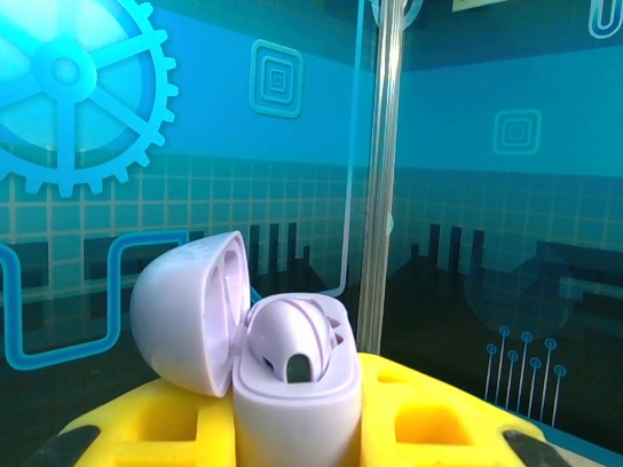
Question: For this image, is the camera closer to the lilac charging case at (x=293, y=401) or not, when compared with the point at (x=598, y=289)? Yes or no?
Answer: Yes.

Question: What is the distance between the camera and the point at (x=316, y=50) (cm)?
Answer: Approximately 78.0 cm.

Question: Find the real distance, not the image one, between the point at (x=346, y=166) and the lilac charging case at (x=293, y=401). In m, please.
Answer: Approximately 0.835 m.

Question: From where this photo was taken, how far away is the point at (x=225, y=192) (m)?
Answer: Approximately 0.680 m.

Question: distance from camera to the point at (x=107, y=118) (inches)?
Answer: Approximately 21.2 in.

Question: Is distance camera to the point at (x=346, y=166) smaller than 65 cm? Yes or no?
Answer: No.

